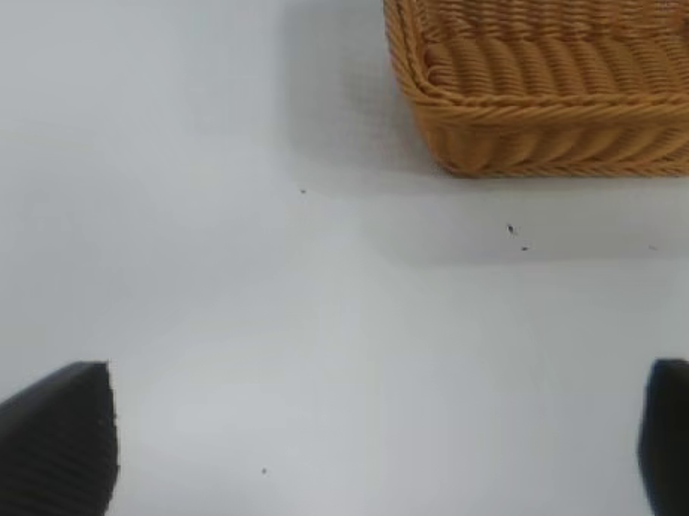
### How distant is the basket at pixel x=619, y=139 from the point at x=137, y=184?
roughly 23.1 centimetres

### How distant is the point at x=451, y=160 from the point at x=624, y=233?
roughly 9.2 centimetres

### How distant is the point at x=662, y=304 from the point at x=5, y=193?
roughly 31.4 centimetres

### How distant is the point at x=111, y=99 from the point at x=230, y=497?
roughly 22.7 centimetres

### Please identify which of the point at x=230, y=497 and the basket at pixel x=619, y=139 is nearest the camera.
Closer: the point at x=230, y=497

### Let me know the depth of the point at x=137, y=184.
Maybe 38.5 centimetres.

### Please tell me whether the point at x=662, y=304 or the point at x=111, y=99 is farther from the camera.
The point at x=111, y=99 sits farther back.

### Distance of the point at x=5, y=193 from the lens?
Approximately 38.0 centimetres.

